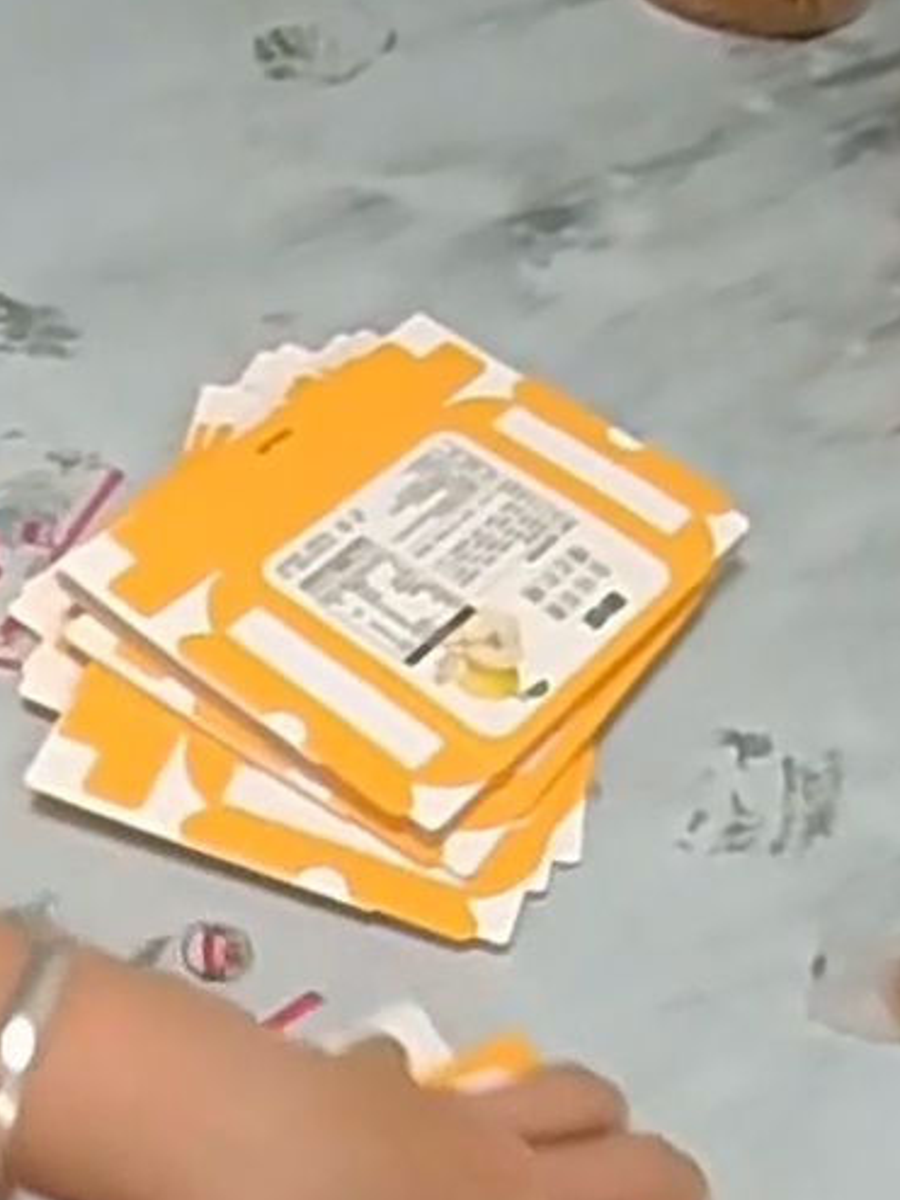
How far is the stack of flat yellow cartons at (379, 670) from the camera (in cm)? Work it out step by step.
Endpoints: (33, 582), (579, 859)
Real span ≈ 18.4 cm
Span in pixels = √((579 - 33)² + (859 - 582)²) = 612 px
Focal length ≈ 1870 px
Distance = focal length · real span / span in pixels = 1870 · 18.4 / 612 = 56.2 cm
